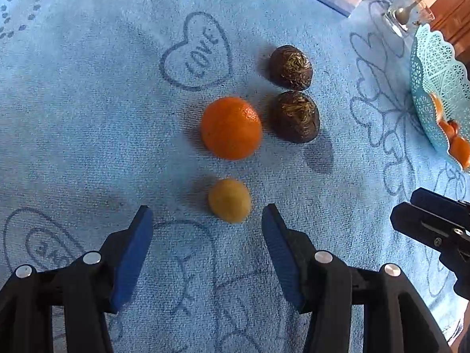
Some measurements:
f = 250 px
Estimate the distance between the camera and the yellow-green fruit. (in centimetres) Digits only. 13.9
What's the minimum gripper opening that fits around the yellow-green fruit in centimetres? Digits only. 2.5
